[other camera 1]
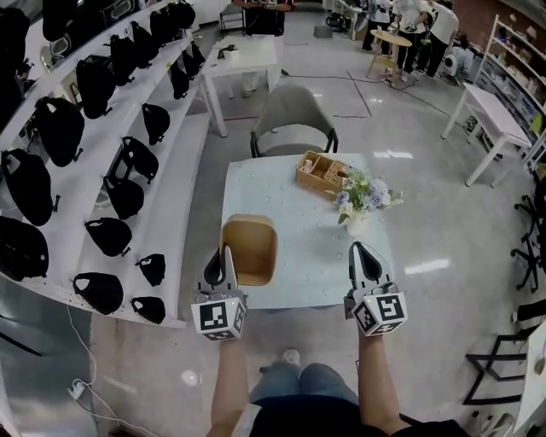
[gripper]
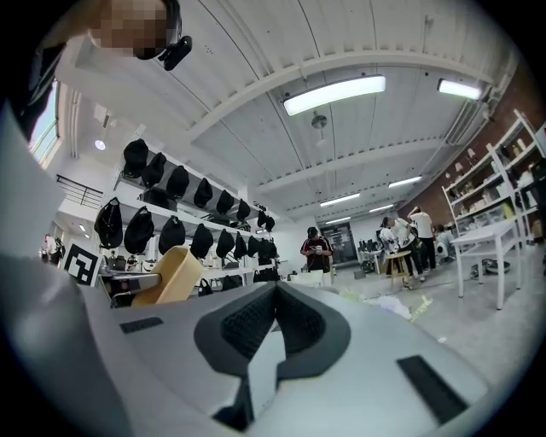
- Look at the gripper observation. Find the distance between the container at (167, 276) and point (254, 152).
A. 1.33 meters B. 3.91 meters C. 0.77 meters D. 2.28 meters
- D.
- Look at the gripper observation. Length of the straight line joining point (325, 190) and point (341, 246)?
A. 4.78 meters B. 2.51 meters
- B.
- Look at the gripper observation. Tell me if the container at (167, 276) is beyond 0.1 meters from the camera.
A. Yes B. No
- A.
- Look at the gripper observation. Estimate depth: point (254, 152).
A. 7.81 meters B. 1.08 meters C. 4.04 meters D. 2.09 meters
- D.
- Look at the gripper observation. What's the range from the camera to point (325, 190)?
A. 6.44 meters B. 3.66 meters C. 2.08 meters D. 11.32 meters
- B.
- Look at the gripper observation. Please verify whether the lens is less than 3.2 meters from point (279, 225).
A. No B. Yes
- A.
